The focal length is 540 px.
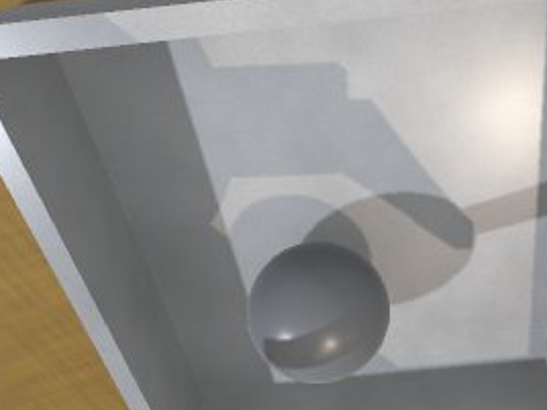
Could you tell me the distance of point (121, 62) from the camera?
161mm

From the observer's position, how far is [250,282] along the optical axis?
18.9cm

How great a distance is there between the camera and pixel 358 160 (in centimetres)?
16.1

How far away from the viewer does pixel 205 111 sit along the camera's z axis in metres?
0.163

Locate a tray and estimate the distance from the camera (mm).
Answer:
(341,151), 161 mm

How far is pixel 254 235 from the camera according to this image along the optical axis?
180 mm

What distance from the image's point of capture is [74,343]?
218 millimetres

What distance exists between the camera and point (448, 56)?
5.62 inches

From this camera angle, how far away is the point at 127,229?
183 millimetres

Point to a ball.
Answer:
(319, 313)
